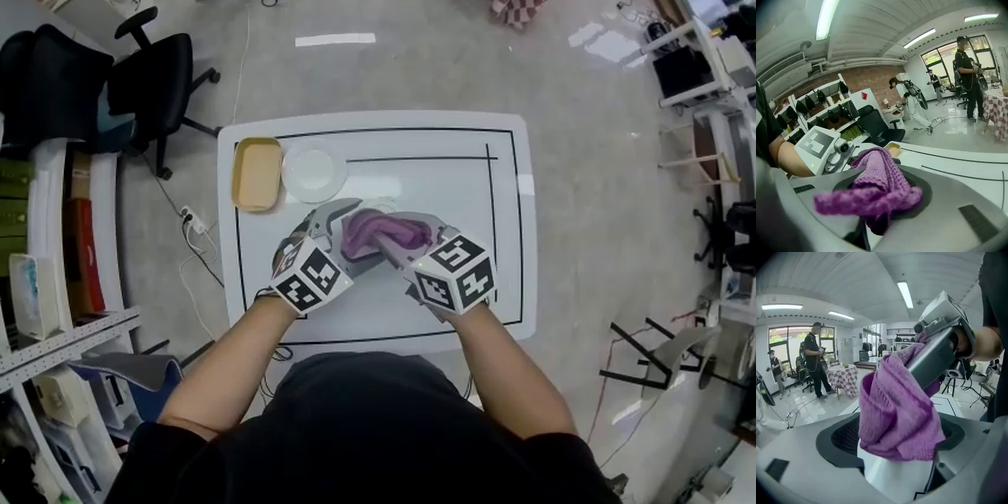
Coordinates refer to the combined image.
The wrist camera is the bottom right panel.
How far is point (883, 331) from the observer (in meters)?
4.952

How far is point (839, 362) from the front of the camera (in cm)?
429.9

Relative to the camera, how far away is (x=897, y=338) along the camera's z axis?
338.2 cm

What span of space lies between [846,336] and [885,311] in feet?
10.265

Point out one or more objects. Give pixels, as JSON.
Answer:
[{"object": "cup", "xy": [894, 481]}]

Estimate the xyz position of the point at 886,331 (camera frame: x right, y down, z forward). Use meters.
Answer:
(0.250, -3.398, 4.919)

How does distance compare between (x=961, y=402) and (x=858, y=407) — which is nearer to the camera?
(x=858, y=407)

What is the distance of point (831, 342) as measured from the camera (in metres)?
4.188

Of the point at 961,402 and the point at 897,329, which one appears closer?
the point at 961,402

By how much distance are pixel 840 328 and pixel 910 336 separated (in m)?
4.342

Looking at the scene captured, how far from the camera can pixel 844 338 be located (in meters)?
4.192

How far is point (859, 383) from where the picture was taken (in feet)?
8.571

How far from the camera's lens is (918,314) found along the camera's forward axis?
2.713 m

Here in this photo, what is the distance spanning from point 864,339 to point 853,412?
6203 mm

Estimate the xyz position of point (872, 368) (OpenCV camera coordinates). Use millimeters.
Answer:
(-536, -558, 4349)

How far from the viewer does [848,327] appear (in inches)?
176.78

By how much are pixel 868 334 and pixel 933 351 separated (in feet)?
19.771

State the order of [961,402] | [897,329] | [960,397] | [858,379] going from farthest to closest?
[897,329]
[858,379]
[960,397]
[961,402]
